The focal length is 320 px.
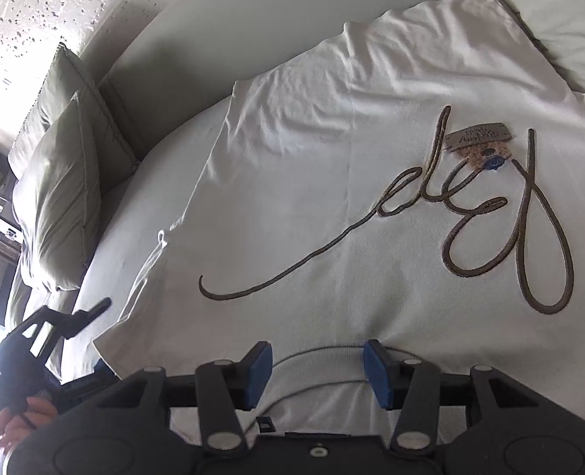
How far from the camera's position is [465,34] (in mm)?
270

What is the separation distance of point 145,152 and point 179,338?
0.704 m

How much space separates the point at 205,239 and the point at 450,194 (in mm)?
223

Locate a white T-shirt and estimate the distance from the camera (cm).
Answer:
(401, 216), 18.7 cm

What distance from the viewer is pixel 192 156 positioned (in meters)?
0.488

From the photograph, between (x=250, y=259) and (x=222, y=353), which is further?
(x=250, y=259)

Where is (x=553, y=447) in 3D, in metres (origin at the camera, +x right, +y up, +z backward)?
(0.052, -0.041, -0.038)

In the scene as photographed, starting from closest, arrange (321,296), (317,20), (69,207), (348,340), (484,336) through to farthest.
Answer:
(484,336)
(348,340)
(321,296)
(317,20)
(69,207)

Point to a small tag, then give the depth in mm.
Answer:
(479, 140), 185 mm

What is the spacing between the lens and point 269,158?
33.8cm

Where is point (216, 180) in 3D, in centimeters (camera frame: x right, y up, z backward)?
(-9.2, 7.0, -38.2)

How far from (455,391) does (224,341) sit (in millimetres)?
163

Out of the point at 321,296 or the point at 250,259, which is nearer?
the point at 321,296

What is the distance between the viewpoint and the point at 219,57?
1.802 feet

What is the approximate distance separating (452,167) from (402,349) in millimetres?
122

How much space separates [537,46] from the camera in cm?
21.9

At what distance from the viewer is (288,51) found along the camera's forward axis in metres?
0.498

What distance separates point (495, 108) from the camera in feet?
0.641

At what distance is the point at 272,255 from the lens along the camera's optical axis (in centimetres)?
23.6

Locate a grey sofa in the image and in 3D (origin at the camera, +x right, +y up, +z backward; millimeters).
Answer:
(154, 207), at (-215, 50, -472)
